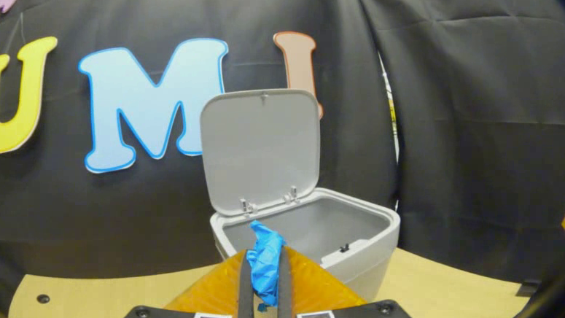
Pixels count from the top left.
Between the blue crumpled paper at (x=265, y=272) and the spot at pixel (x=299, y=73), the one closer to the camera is the blue crumpled paper at (x=265, y=272).
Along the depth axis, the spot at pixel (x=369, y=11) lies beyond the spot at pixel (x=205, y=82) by 0.261 m.
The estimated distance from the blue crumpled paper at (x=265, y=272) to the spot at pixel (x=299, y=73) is 0.684 m.
